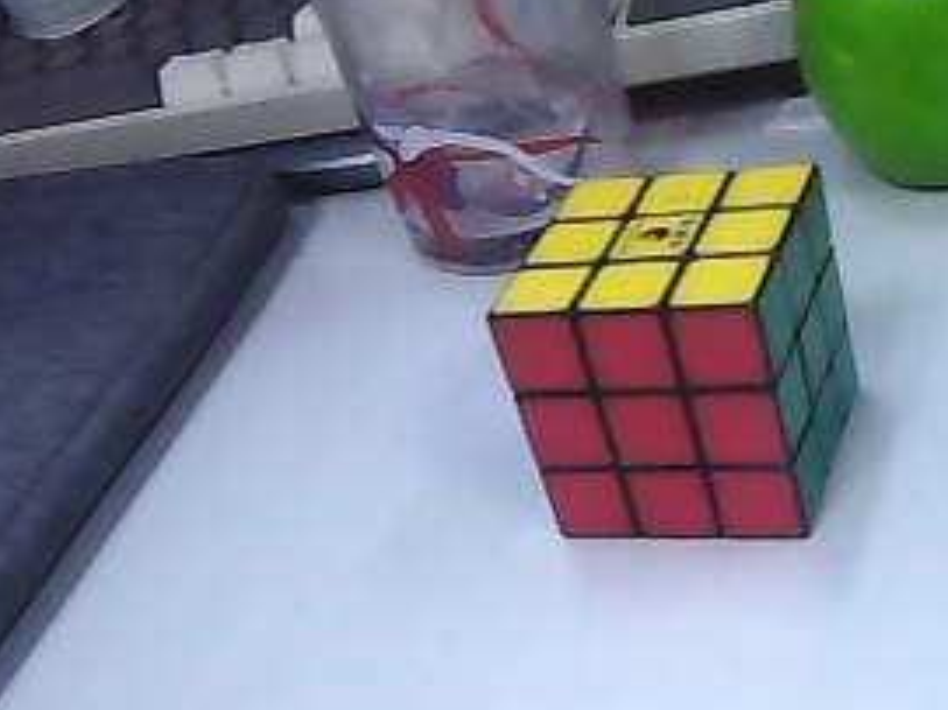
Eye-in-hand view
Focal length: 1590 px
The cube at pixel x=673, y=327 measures 77 mm across.
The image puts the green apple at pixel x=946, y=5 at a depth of 398 mm.
